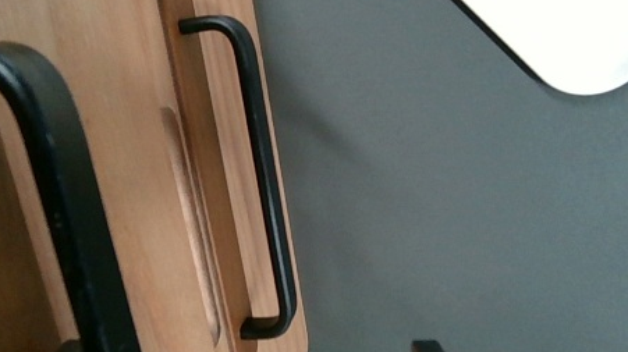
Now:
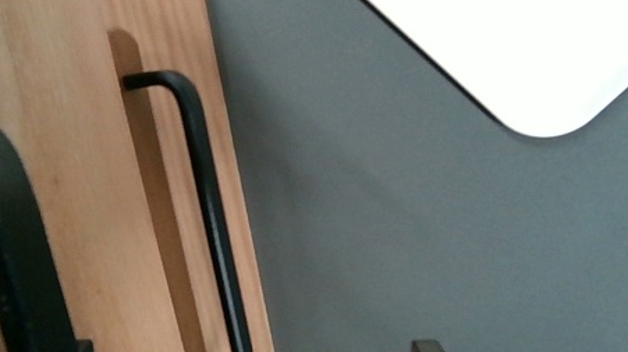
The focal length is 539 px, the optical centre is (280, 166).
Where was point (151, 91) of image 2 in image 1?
[203, 36]
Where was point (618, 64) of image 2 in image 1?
out of view
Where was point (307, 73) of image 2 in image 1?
[346, 26]
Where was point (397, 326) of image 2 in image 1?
[424, 279]
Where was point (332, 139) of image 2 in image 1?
[368, 94]
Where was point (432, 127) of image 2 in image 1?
[470, 83]
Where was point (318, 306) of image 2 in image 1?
[347, 259]
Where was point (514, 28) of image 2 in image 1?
out of view
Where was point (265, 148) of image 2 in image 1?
[301, 101]
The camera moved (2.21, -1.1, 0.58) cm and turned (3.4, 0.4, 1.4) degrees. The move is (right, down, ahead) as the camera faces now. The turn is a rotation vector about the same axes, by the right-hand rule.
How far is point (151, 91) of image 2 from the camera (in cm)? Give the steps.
Match in image 1: (203, 36)
Lens distortion: small
Without the rotation = (203, 36) rotated by (-3.4, -0.4, -1.4) degrees = (197, 71)
Parallax in x = 197 − 151 = 46 px
Pixels from centre = 197 − 280 = -83 px
Depth = (focal length × move right − pixels from centre × move ahead) / parallax = (539 × 2.21 − (-83) × 0.58) / 46 = (1191.19 − (-48.14)) / 46 = 1239.33 / 46 = 26.9 cm
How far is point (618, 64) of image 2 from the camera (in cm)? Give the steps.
Match in image 1: out of view, so can't triangulate
Depth by eye ≈ 30.6 cm
